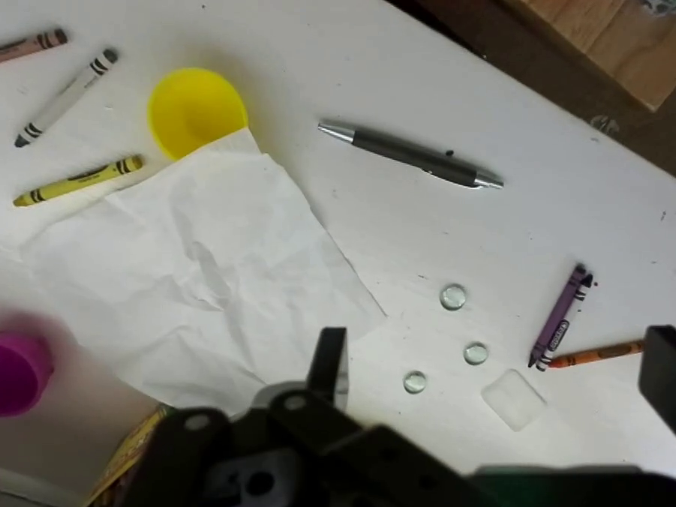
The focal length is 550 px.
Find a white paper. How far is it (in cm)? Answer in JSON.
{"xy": [195, 274], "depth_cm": 39.2}
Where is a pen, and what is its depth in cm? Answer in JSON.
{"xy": [371, 141], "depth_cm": 37.6}
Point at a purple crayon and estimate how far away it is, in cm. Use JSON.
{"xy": [565, 301], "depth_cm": 43.4}
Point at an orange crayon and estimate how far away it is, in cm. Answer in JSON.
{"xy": [615, 351], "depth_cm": 45.5}
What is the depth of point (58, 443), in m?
0.437
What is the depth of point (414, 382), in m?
0.453
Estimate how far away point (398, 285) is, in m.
0.422
